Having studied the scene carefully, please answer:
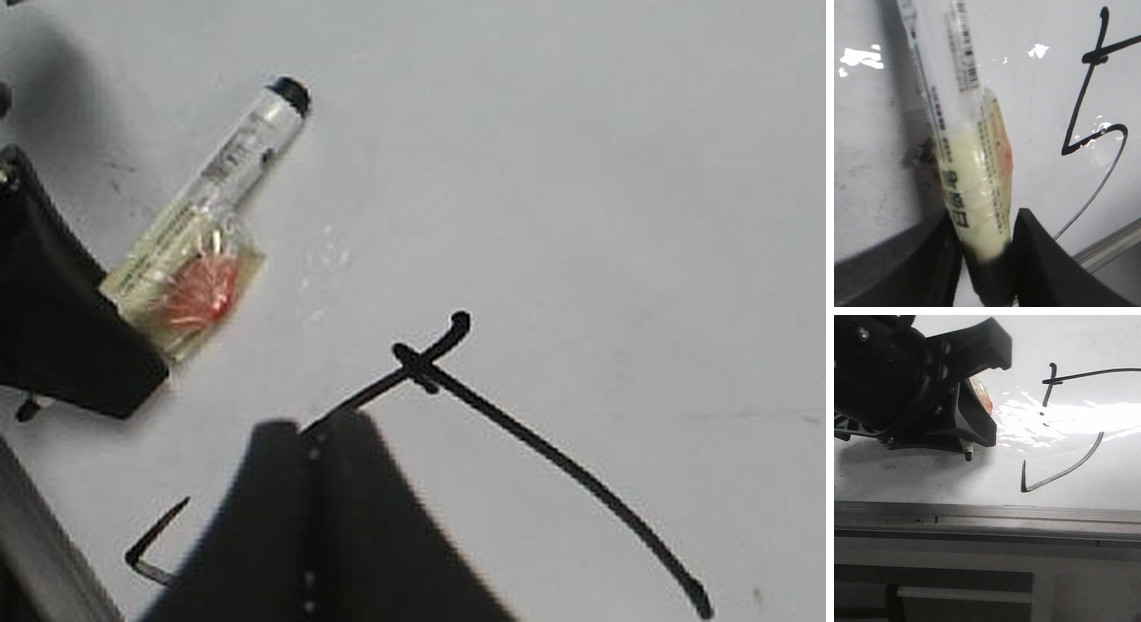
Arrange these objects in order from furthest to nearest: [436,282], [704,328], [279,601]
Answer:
[436,282]
[704,328]
[279,601]

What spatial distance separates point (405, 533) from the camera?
0.09 m

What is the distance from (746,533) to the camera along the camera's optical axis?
29.0 centimetres

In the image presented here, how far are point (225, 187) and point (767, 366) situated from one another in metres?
0.17

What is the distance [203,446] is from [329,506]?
26.0 cm

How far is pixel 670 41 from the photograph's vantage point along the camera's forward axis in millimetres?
315

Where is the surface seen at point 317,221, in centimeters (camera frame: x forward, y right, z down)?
(34.6, -2.9, -2.7)

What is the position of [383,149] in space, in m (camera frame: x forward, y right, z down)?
(0.342, -0.009, -0.049)

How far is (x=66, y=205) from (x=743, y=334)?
22.1cm

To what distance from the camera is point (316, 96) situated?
0.35m

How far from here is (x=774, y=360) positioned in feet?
0.96

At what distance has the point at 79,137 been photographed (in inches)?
15.04

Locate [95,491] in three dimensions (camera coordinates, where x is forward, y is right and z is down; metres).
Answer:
(0.357, -0.099, 0.056)

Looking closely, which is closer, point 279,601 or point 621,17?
point 279,601

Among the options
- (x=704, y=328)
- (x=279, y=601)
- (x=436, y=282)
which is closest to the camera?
(x=279, y=601)

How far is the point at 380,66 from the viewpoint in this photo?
347mm

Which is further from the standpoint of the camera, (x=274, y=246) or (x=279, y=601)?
(x=274, y=246)

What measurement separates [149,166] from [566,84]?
5.51 inches

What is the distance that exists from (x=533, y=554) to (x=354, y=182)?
11.8 centimetres

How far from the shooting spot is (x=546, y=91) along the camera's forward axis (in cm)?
32.6

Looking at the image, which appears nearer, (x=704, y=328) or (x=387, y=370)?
(x=704, y=328)

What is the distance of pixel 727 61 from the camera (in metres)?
0.31
